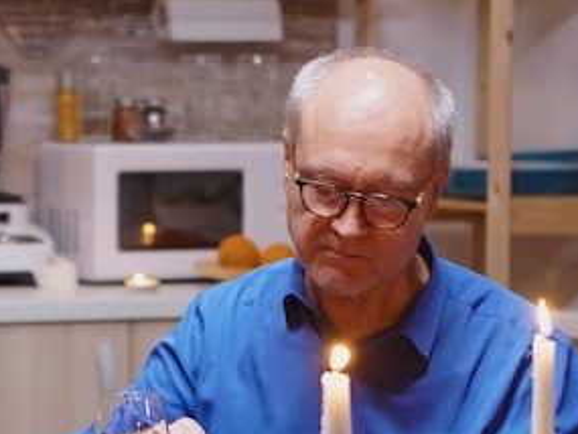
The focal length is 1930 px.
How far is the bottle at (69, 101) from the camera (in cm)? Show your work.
Endpoints: (66, 69), (68, 142)
True size ≈ 17.3 cm
Size in the image = √((68 - 66)² + (142 - 69)²) = 73 px
Depth = focal length · true size / size in the image = 1930 · 17.3 / 73 = 457.4 cm
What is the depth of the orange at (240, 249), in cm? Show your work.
Endpoints: (216, 251), (259, 251)
True size ≈ 9.6 cm
Size in the image = 259 - 216 = 43 px
Depth = focal length · true size / size in the image = 1930 · 9.6 / 43 = 430.9 cm
